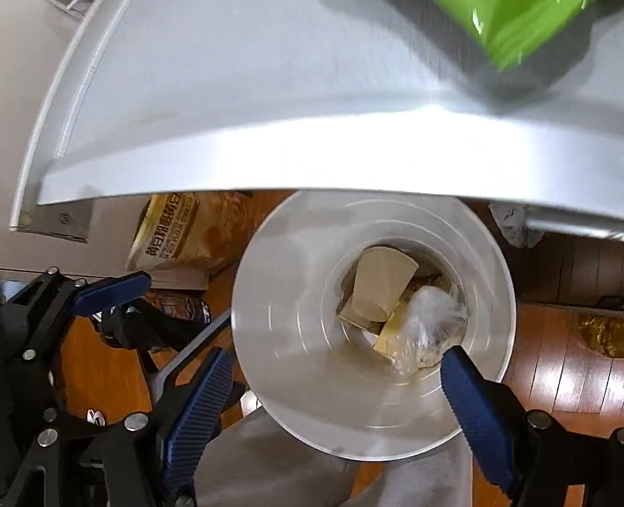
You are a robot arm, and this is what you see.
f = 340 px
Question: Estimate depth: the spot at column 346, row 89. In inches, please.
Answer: From where the picture was taken, the spot at column 346, row 89 is about 3.0 inches away.

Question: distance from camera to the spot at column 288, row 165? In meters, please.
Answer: Looking through the camera, the spot at column 288, row 165 is about 0.072 meters away.

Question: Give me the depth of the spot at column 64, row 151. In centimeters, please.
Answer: Relative to the camera, the spot at column 64, row 151 sits at a depth of 15.0 centimeters.

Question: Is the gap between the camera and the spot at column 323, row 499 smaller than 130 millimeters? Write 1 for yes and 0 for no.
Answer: 0

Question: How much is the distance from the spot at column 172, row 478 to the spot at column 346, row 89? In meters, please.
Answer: A straight line from the spot at column 172, row 478 to the spot at column 346, row 89 would be 0.104 meters long.

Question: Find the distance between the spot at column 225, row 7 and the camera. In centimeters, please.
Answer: In this image, the depth of the spot at column 225, row 7 is roughly 10.4 centimeters.

